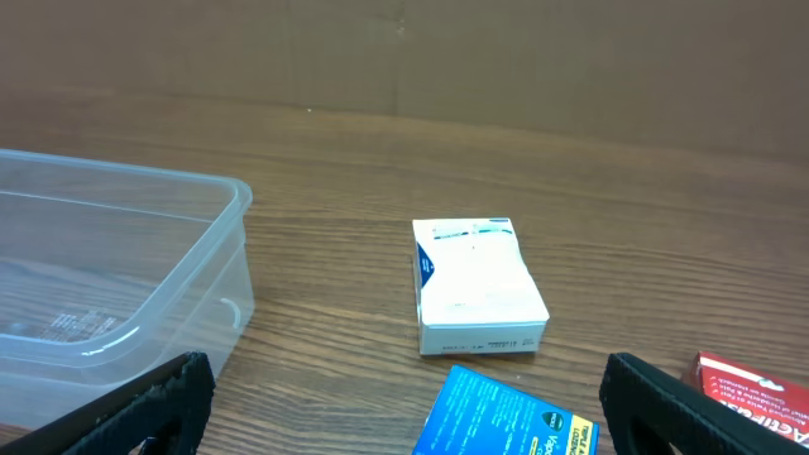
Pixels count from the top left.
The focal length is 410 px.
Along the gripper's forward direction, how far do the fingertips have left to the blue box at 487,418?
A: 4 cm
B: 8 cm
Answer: B
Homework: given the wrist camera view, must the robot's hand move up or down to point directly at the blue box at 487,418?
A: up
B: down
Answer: B
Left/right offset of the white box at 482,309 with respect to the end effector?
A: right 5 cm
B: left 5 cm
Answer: A
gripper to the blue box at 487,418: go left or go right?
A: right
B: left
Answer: A
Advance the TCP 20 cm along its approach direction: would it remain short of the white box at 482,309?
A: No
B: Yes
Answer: A
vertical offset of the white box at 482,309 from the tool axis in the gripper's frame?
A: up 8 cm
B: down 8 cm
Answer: B
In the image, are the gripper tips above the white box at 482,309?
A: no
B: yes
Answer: A
